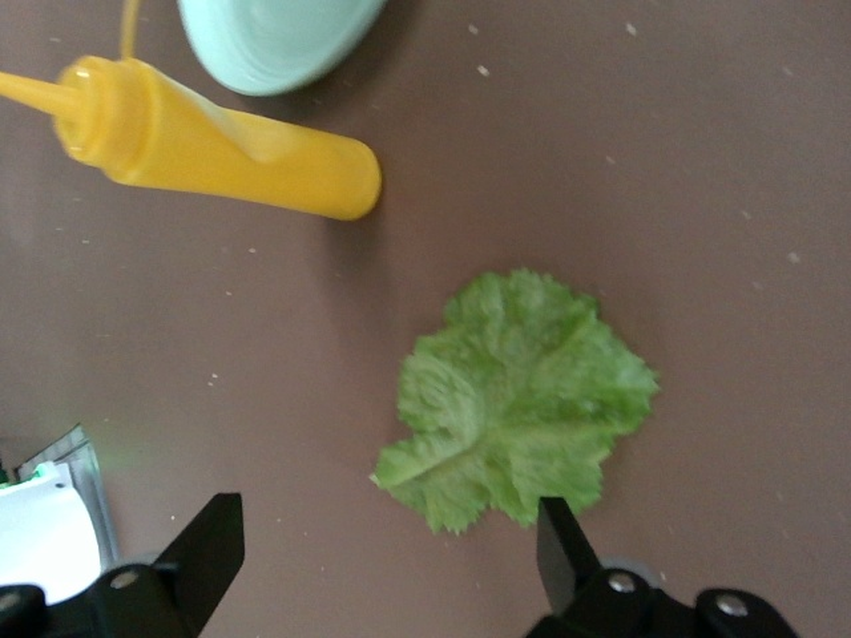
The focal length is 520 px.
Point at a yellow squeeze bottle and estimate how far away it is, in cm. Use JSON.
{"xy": [125, 120], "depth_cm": 18.3}
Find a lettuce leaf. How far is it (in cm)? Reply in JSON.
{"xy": [519, 398], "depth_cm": 25.1}
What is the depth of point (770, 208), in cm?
19.6
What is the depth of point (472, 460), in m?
0.267
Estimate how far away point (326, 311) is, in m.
0.330
